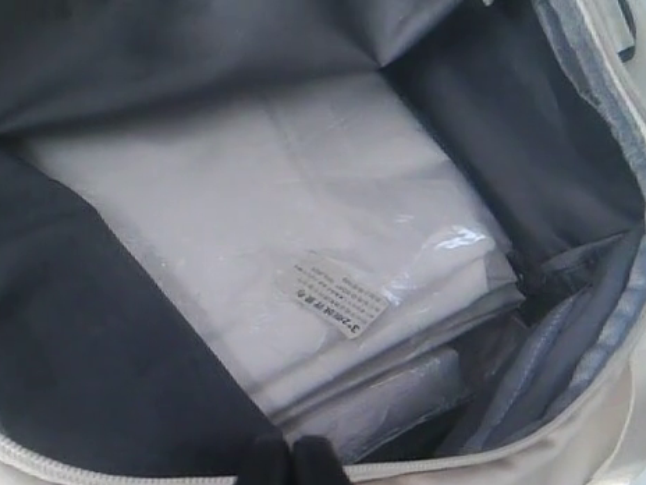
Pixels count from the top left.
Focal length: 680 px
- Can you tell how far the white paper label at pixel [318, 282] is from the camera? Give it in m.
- The distance from the camera to the white paper label at pixel [318, 282] is 0.334 metres.
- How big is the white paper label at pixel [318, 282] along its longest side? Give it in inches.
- Tip to tip, the white paper label at pixel [318, 282] measures about 1.9 inches.
